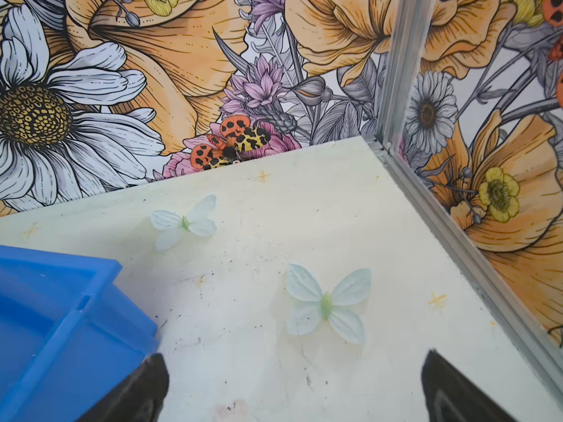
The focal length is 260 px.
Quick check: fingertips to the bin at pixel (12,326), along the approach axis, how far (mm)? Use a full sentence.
Moving straight along its axis, the tool tip reaches the level of the bin at pixel (12,326) after 126 mm.
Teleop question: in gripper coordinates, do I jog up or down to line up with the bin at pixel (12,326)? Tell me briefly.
Move the gripper down.
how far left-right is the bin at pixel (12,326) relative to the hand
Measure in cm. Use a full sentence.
The arm's lateral step to align the jaws with the bin at pixel (12,326) is 28 cm left.
